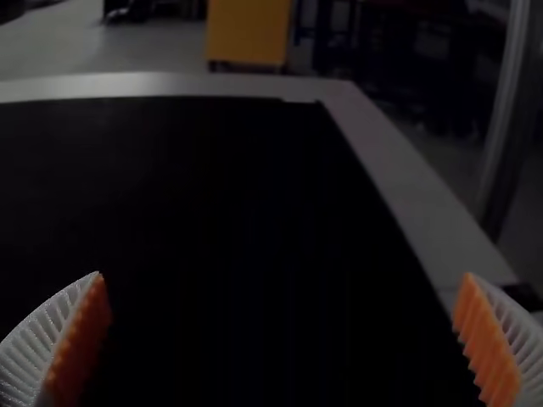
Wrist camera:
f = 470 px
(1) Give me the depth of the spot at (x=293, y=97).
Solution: 0.952 m
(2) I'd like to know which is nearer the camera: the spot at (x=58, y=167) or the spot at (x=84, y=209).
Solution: the spot at (x=84, y=209)
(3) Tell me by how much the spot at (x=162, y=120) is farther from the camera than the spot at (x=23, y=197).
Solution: 0.257 m
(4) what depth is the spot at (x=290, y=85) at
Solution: 1.040 m
